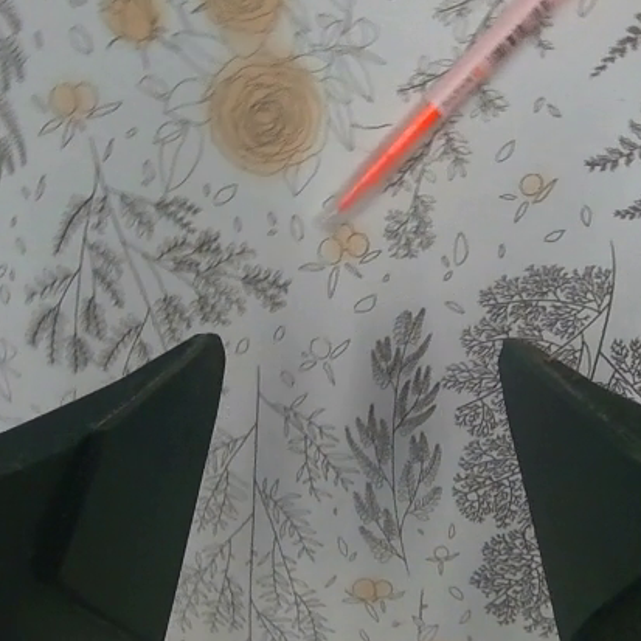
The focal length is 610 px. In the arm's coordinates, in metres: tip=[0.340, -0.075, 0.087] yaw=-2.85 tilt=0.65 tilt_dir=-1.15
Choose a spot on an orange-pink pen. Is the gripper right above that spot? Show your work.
Orange-pink pen: pixel (522, 17)
Going straight down, the gripper lands at: (382, 281)
Gap right in the image: about 0.042 m
Gap up in the image: about 0.085 m
Image right, in the arm's axes = (cos(yaw), sin(yaw)) = (cos(-2.85), sin(-2.85)) = (-0.958, -0.287)
Image up, in the arm's axes = (-sin(yaw), cos(yaw)) = (0.287, -0.958)
Move = gap right * image right + gap up * image up = 0.042 * (-0.958, -0.287) + 0.085 * (0.287, -0.958) = (-0.016, -0.093) m
New position = tip + move = (0.340, -0.075) + (-0.016, -0.093) = (0.324, -0.168) m
Length of the move = sqrt((-0.016)^2 + (-0.093)^2) = 0.094 m
Lined up (within 0.02 m)? 0.094 >= 0.02, so no
